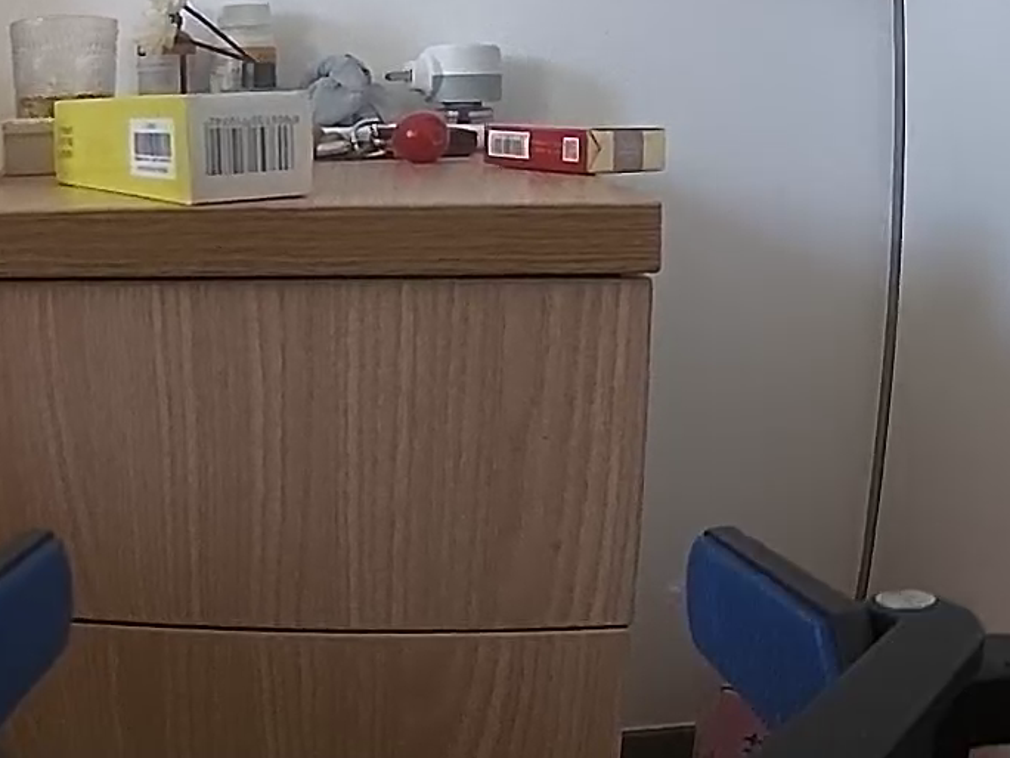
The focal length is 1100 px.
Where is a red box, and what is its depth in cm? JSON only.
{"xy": [547, 149], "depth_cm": 53.8}
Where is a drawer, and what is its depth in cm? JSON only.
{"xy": [423, 457], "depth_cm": 41.1}
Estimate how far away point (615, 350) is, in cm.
40.1
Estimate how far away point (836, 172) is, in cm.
85.0
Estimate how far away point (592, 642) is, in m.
0.422
